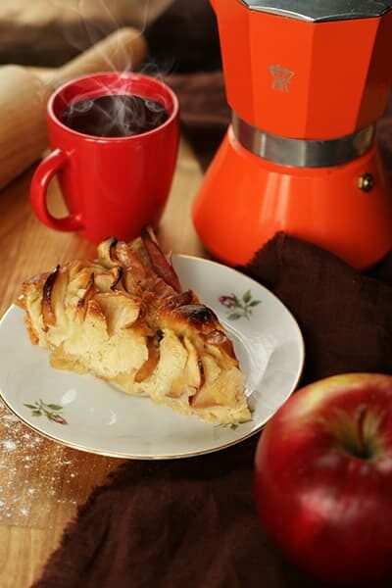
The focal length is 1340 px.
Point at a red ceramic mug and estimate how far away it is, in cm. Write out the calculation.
Pixel: (109, 163)
Edge pixels: (85, 235), (136, 74)
Size in the image = √((136 - 85)² + (235 - 74)²) = 169 px
Actual size ≈ 10.4 cm
Depth = focal length × actual size / size in the image = 1340 × 10.4 / 169 = 82.5 cm
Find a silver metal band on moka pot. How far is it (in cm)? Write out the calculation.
Pixel: (303, 146)
Edge pixels: (237, 140), (367, 151)
Size in the image = √((367 - 237)² + (151 - 140)²) = 130 px
Actual size ≈ 7.6 cm
Depth = focal length × actual size / size in the image = 1340 × 7.6 / 130 = 78.3 cm
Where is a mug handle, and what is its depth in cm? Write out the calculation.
Pixel: (42, 189)
Edge pixels: (45, 158), (57, 229)
Size in the image = √((57 - 45)² + (229 - 158)²) = 72 px
Actual size ≈ 4.4 cm
Depth = focal length × actual size / size in the image = 1340 × 4.4 / 72 = 81.9 cm
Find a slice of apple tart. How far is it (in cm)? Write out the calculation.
Pixel: (137, 330)
Edge pixels: (41, 273), (245, 397)
Size in the image = √((245 - 41)² + (397 - 273)²) = 239 px
Actual size ≈ 12.8 cm
Depth = focal length × actual size / size in the image = 1340 × 12.8 / 239 = 71.8 cm
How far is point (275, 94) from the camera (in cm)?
75.7
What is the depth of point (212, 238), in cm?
83.6
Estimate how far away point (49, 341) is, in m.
0.743
